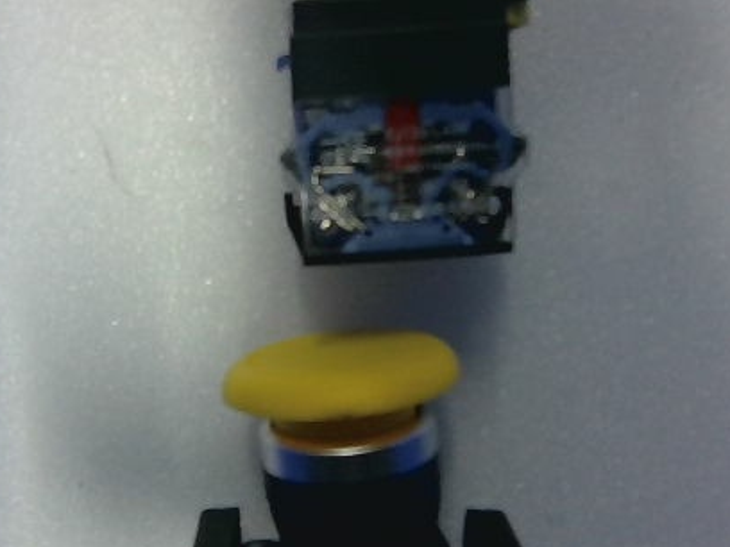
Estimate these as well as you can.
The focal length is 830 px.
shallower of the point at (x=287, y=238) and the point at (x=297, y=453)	The point at (x=297, y=453).
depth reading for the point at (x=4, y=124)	146 millimeters.
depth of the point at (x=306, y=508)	132 millimeters.
